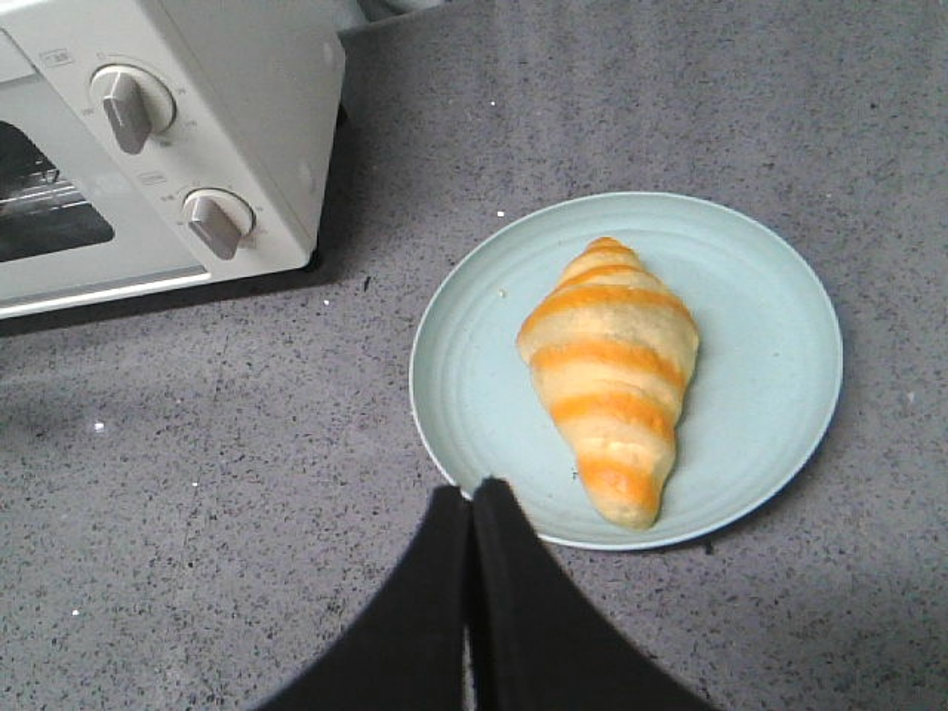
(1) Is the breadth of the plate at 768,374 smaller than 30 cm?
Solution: yep
